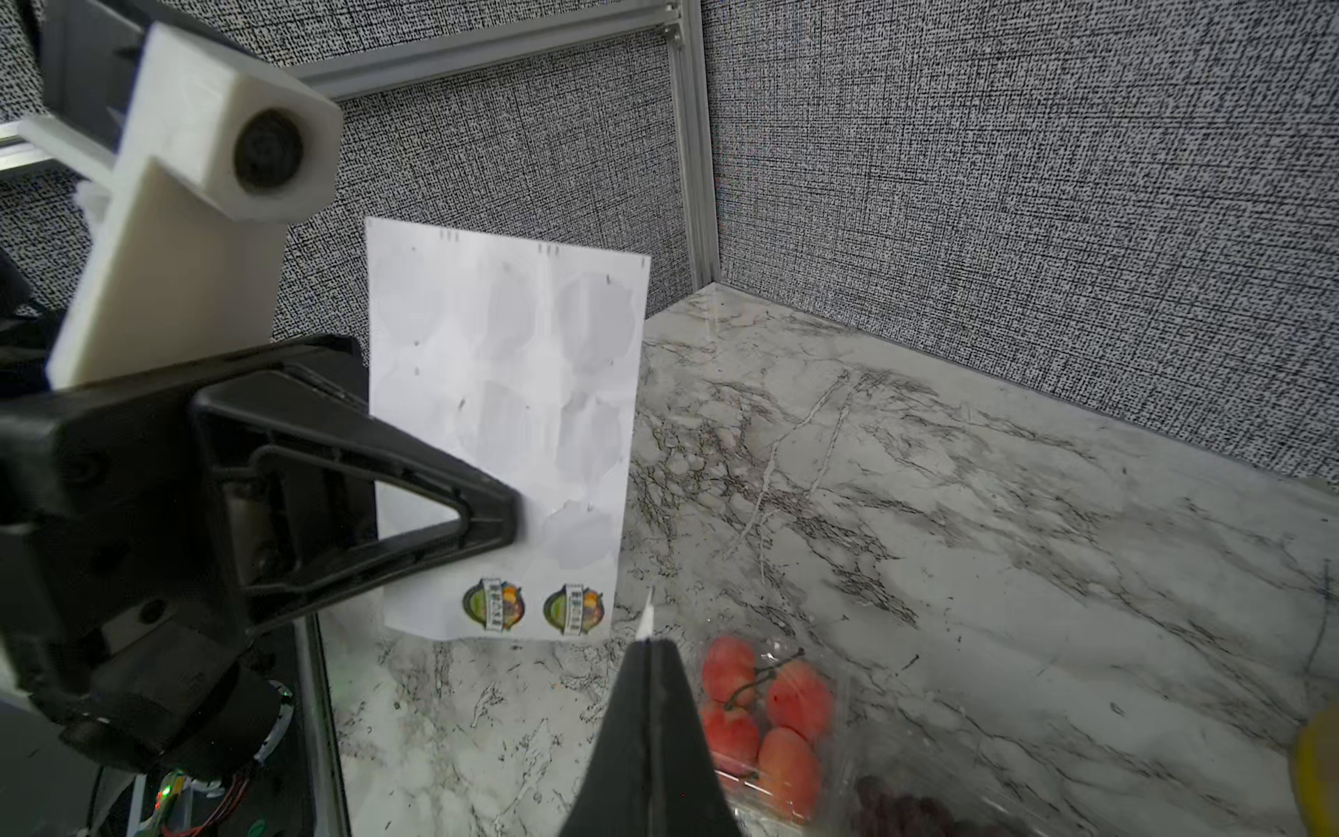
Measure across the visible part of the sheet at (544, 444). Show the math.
True size ≈ 6.4 cm
Opposite edges: (399, 429), (630, 453)
Apparent size = √((630 − 399)² + (453 − 429)²) = 232 px
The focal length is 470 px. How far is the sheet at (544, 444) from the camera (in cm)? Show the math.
Distance = focal length × true size ÷ apparent size = 470 × 6.4 ÷ 232 = 13.0 cm
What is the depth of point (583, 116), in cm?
70.4
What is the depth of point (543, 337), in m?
0.122
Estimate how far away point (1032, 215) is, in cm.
48.4
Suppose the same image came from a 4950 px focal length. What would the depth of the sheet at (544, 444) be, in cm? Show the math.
Distance = focal length × true size ÷ apparent size = 4950 × 6.4 ÷ 232 = 136.6 cm
